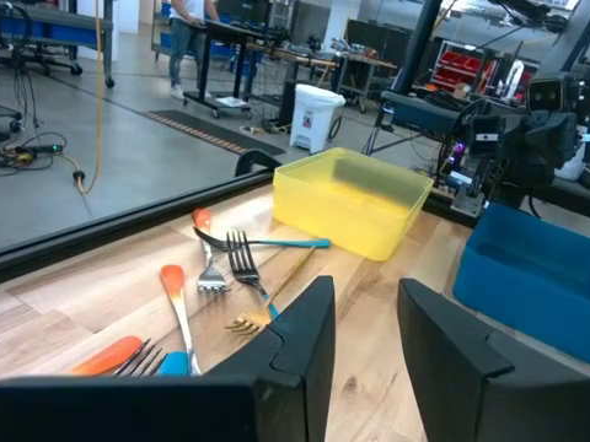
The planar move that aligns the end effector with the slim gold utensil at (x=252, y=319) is 0.08 meters to the left and 0.14 meters down.
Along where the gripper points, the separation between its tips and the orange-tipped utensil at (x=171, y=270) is 0.24 meters.
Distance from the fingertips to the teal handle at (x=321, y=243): 0.39 meters.
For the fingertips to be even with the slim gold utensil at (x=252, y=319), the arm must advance 0.20 meters.
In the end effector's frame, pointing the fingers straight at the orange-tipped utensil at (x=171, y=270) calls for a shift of 0.16 meters to the left and 0.12 meters down.
